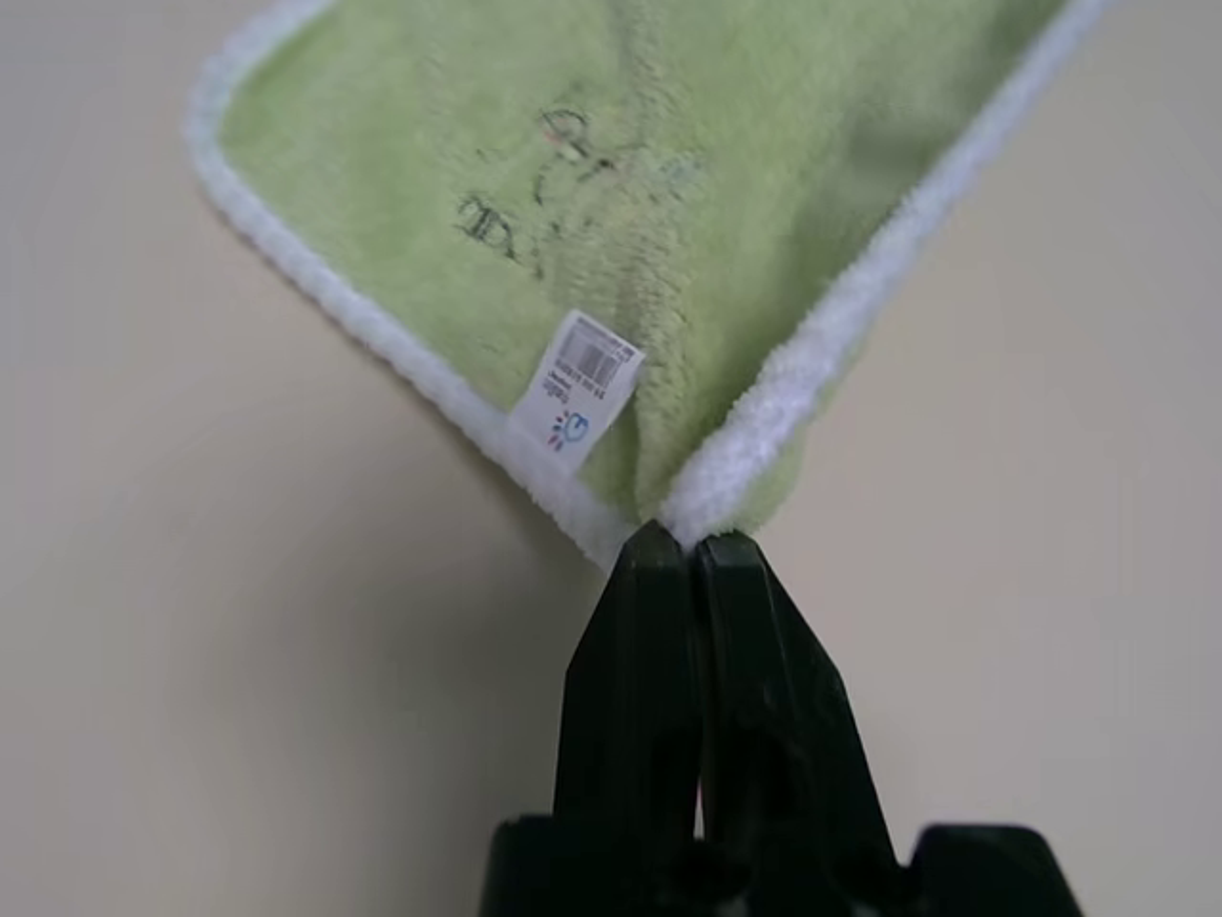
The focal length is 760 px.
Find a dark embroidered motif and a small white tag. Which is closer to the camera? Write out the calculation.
Dark embroidered motif: pixel (556, 182), depth ~ 18.0 cm
Small white tag: pixel (583, 386), depth ~ 16.0 cm
Depths: 16.0 < 18.0
Closer: small white tag
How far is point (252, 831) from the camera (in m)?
0.179
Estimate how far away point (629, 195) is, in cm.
17.3
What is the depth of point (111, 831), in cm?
18.0
